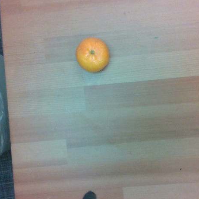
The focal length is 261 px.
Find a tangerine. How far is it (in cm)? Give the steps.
Position in the image: (92, 55)
Edge pixels: (92, 37), (92, 71)
Apparent size = 71 - 37 = 34 px
Actual size: about 5.2 cm
Distance from the camera = focal length * actual size / apparent size = 261 * 5.2 / 34 = 39.9 cm
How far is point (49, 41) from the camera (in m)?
0.437
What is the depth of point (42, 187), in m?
0.429
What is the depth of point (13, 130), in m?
0.434
